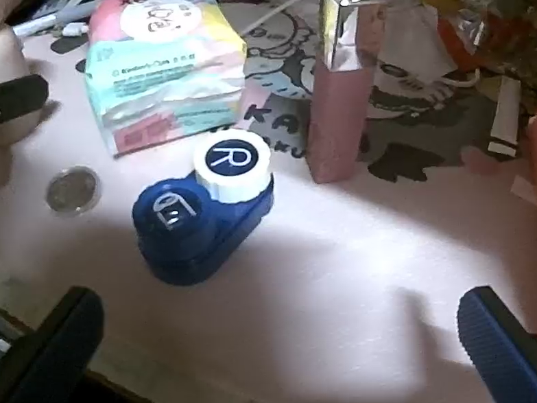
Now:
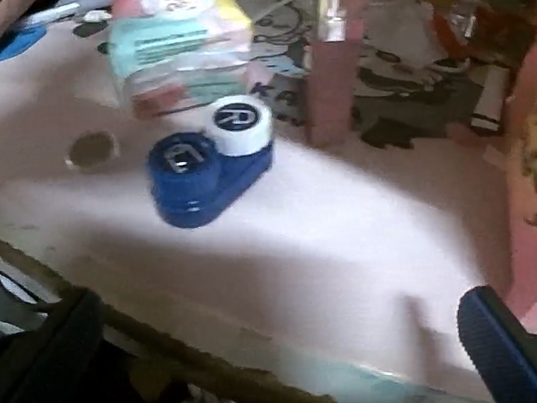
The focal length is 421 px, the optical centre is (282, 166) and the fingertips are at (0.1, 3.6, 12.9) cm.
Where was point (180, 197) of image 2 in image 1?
[172, 255]
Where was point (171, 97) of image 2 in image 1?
[158, 129]
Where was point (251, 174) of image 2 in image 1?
[250, 220]
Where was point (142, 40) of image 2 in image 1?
[122, 68]
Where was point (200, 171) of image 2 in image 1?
[194, 224]
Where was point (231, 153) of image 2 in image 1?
[228, 200]
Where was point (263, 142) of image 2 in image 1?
[262, 185]
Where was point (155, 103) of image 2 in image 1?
[139, 136]
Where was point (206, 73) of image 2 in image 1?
[196, 102]
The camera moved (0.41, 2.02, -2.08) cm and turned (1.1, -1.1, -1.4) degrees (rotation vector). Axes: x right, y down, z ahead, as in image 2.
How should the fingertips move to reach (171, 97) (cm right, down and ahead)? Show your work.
In image 1: (158, 129)
Lens distortion: small
Without the rotation = (158, 129) rotated by (-1.1, 1.1, 1.4) degrees = (168, 134)
Parallax in y = 134 - 97 = 37 px
Pixels from centre = 134 - 166 = -32 px
Depth = (focal length * move down - pixels from centre * move ahead) / parallax = (421 * 2.02 - (-32) * (-2.08)) / 37 = (850.42 - 66.56) / 37 = 783.86 / 37 = 21.2 cm
Right of the camera: about -5.8 cm
Down from the camera: about -3.6 cm
Offset = (right, down, depth) - fingertips = (-5.8, -3.6, 21.2) - (0.1, 3.6, 12.9) = (-5.9, -7.2, 8.3) cm
Would closing now pinch that exact spot? no
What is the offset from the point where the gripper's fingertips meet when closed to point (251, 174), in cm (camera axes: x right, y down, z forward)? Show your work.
In image 1: (250, 220)
Lens distortion: small
Without the rotation = (250, 220) rotated by (-1.1, 1.1, 1.4) degrees = (257, 227)
Parallax in y = 227 - 174 = 53 px
Pixels from centre = 227 - 166 = 61 px
Depth = (focal length * move down - pixels from centre * move ahead) / parallax = (421 * 2.02 - 61 * (-2.08)) / 53 = (850.42 - (-126.88)) / 53 = 977.3 / 53 = 18.4 cm
Right of the camera = (x - centre x) * depth / focal length = (251 - 282) * 18.4 / 421 = -1.4 cm
Down from the camera = (y - centre y) * depth / focal length = (174 - 166) * 18.4 / 421 = 0.3 cm
Offset = (right, down, depth) - fingertips = (-1.4, 0.3, 18.4) - (0.1, 3.6, 12.9) = (-1.5, -3.3, 5.5) cm
Would closing now pinch that exact spot? no
